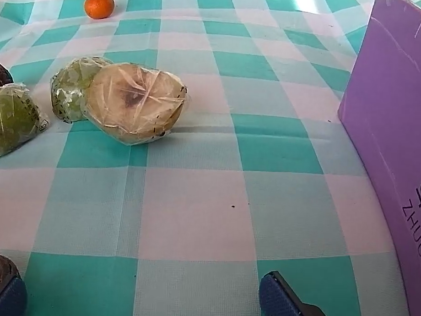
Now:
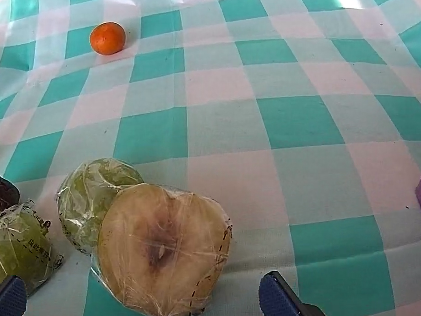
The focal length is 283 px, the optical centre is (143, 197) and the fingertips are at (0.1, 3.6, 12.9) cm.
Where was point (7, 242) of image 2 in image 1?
[9, 96]
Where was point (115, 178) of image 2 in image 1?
[103, 65]
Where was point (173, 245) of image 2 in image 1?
[144, 92]
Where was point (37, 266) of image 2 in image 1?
[27, 121]
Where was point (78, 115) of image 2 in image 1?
[68, 50]
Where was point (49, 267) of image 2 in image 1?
[35, 127]
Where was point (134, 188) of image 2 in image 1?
[118, 65]
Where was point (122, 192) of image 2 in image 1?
[109, 66]
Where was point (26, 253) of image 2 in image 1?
[22, 108]
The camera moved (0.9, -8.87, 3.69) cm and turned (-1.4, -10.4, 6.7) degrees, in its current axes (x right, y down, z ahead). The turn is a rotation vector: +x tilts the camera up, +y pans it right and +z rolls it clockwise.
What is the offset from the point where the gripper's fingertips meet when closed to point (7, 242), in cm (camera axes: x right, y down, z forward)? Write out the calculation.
Same point in image 1: (9, 96)
Lens distortion: too large to triangulate
Depth ≈ 14.4 cm
Right of the camera ≈ -7.6 cm
Down from the camera ≈ 2.5 cm
From the fingertips = (right, down, depth) − fingertips = (-7.6, 2.5, 14.4) − (0.1, 3.6, 12.9) = (-7.7, -1.1, 1.5) cm
Between the fingers? no
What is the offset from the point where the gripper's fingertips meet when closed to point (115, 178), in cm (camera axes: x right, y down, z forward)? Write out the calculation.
Same point in image 1: (103, 65)
Lens distortion: too large to triangulate
Depth ≈ 15.2 cm
Right of the camera = (x − centre x) × depth ÷ focal length = (115 − 143) × 15.2 ÷ 283 = -1.5 cm
Down from the camera = (y − centre y) × depth ÷ focal length = (178 − 197) × 15.2 ÷ 283 = -1.0 cm
From the fingertips = (right, down, depth) − fingertips = (-1.5, -1.0, 15.2) − (0.1, 3.6, 12.9) = (-1.6, -4.6, 2.3) cm
Between the fingers? no
